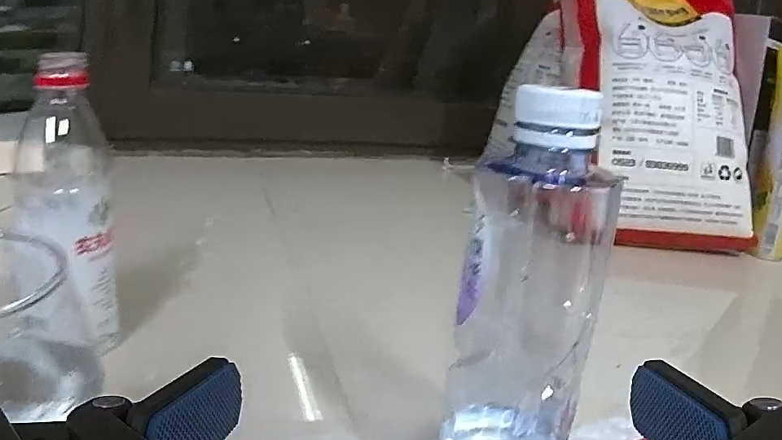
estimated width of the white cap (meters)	0.02
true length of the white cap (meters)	0.03
